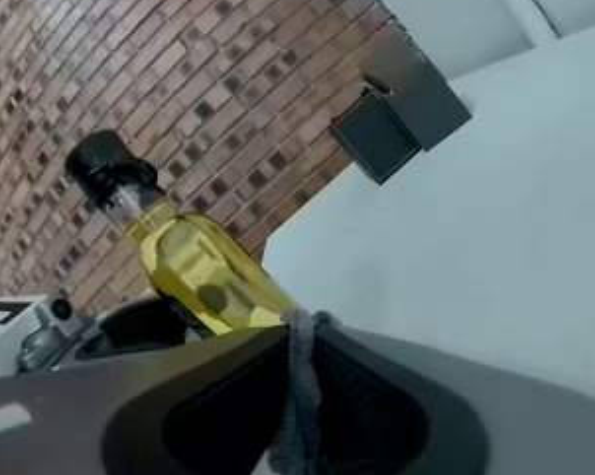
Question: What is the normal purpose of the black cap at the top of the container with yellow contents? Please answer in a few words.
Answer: Closing the container

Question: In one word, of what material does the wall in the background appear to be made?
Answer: Brick

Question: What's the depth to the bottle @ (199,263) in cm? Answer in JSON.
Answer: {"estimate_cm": 12.0}

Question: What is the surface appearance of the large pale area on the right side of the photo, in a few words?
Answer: Plain and smooth

